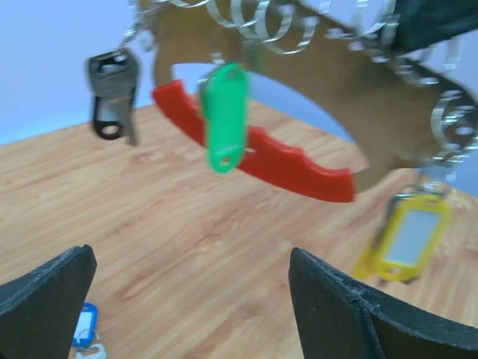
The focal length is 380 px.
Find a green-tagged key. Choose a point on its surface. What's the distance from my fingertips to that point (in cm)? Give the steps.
Where the fingertips would meet: at (186, 255), depth ≈ 14.9 cm
Green-tagged key: at (223, 117), depth ≈ 14.9 cm
Forward = object depth − fingertip depth = 14.9 − 14.9 = 0.0 cm
Right of the fingertips ≈ 1.5 cm
Down from the fingertips ≈ -5.5 cm
Distance = √(forward² + right² + down²) = √(0.0² + 1.5² + (-5.5)²) = 5.7 cm
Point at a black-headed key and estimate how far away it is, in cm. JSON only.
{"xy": [113, 94], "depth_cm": 17.2}
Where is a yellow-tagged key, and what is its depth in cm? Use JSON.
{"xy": [412, 234], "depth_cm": 16.5}
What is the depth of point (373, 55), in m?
0.137
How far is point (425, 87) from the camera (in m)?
0.138
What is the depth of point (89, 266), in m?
0.155
